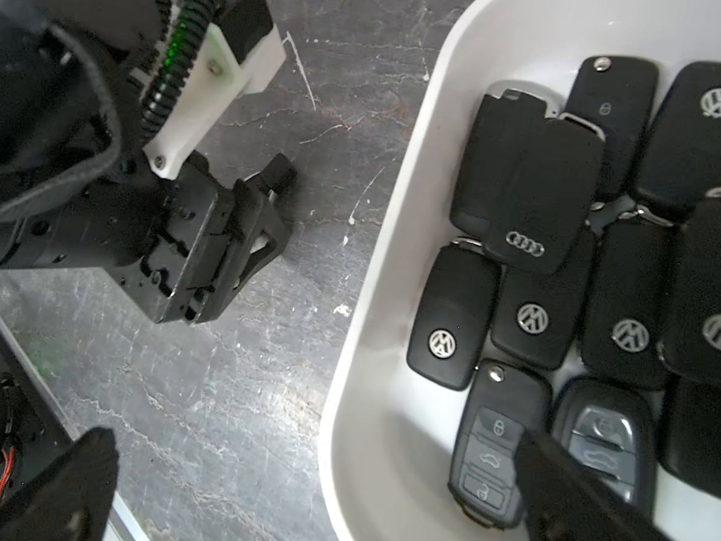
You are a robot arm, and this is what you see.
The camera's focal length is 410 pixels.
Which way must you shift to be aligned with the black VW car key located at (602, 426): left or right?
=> right
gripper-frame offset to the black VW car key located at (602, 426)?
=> right: 114 millimetres, down: 61 millimetres, forward: 53 millimetres
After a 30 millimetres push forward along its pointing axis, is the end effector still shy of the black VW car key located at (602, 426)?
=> yes
